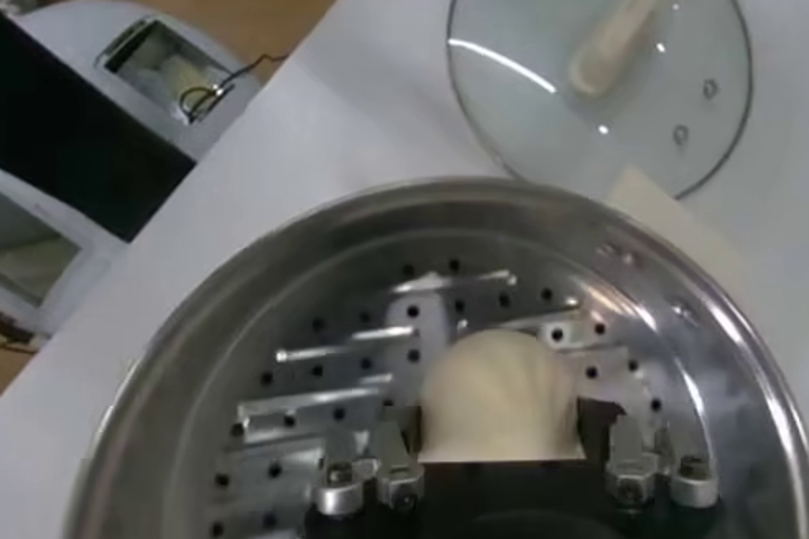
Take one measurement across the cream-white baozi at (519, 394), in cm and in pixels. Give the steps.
True span ≈ 6.6 cm
Edges: (422, 397), (576, 393)
Span in pixels = sqrt((576 - 422)^2 + (397 - 393)^2) = 154 px
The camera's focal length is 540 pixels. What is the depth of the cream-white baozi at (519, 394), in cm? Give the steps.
Distance = focal length * true span / span in pixels = 540 * 6.6 / 154 = 23.1 cm
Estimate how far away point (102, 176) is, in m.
0.793
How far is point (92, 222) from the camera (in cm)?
87.5
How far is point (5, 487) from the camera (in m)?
0.376
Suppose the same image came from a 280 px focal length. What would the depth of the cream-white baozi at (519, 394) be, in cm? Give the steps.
Distance = focal length * true span / span in pixels = 280 * 6.6 / 154 = 12.0 cm
